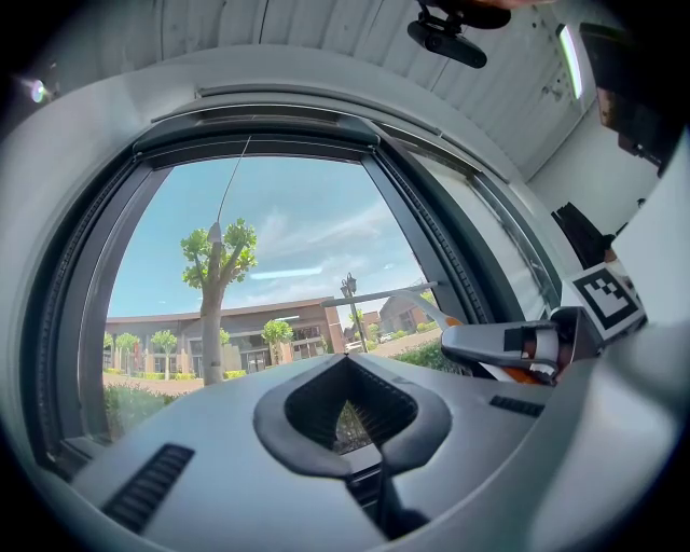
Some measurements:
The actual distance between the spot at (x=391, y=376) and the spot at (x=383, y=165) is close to 53.7 centimetres.
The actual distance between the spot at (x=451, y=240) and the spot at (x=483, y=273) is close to 9.0 centimetres.
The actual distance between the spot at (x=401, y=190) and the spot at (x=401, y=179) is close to 3.0 centimetres.
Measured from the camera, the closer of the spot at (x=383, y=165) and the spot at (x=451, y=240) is the spot at (x=451, y=240).
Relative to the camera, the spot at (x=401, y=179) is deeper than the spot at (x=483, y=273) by 12.6 centimetres.
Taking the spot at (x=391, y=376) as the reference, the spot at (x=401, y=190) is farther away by 31.3 centimetres.
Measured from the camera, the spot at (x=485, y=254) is 26.4 centimetres away.
